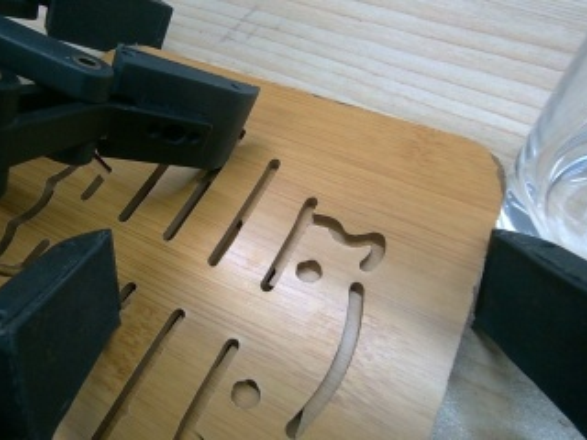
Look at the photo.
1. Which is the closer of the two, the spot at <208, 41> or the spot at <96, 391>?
The spot at <96, 391>
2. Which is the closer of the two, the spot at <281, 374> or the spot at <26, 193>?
The spot at <281, 374>
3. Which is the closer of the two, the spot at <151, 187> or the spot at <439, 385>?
The spot at <439, 385>
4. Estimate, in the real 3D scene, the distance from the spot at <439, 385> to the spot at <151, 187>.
About 8.1 cm
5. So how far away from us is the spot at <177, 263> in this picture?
About 9.1 cm
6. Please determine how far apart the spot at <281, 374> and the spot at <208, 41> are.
About 13.7 cm
